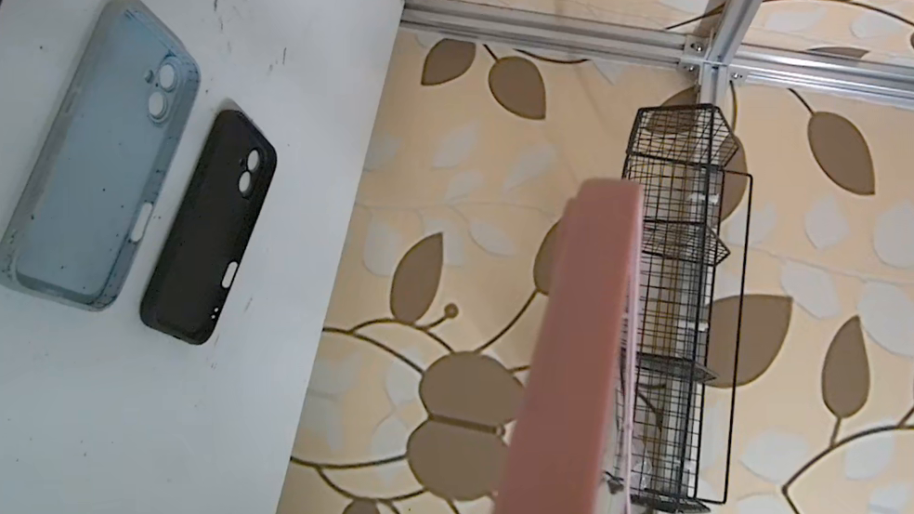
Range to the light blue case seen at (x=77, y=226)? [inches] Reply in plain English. In camera coordinates, the light blue case seen at (x=77, y=226) has a depth of 12.9 in.
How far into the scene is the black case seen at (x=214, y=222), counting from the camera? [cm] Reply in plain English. The z-distance from the camera to the black case seen at (x=214, y=222) is 44.5 cm.
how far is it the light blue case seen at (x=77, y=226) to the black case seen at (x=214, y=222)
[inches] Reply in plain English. As the crow flies, the light blue case seen at (x=77, y=226) to the black case seen at (x=214, y=222) is 4.6 in.
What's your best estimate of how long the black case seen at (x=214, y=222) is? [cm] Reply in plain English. The real-world length of the black case seen at (x=214, y=222) comes to approximately 15.3 cm.
